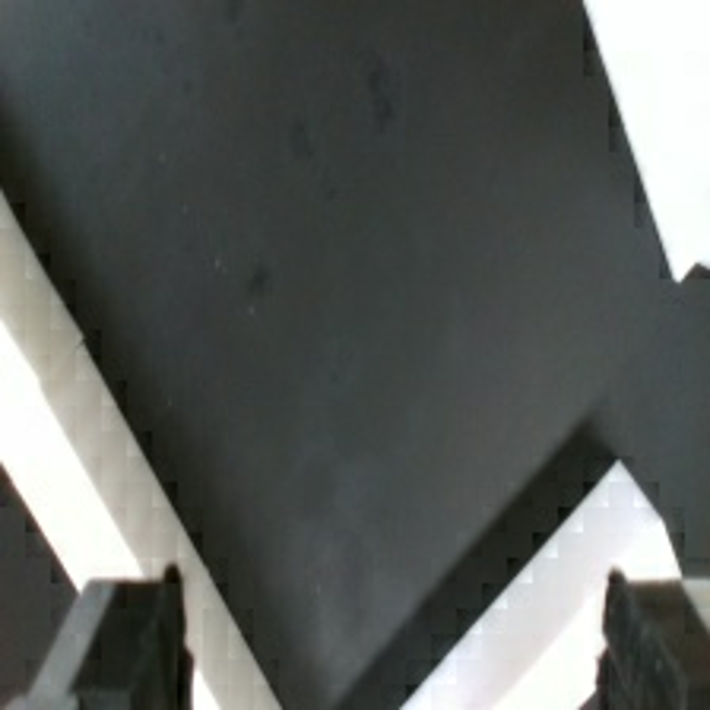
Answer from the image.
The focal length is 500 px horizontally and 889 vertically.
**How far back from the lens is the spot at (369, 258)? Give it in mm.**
I'd estimate 190 millimeters.

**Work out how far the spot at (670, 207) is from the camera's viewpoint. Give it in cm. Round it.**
The spot at (670, 207) sits about 19 centimeters away.

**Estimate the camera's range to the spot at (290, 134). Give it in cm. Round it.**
Close to 18 centimeters.

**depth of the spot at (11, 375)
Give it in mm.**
Its depth is about 162 millimeters.

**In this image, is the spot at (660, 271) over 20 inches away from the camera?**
no

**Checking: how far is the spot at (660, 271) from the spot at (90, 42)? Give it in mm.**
Estimated: 216 millimeters.

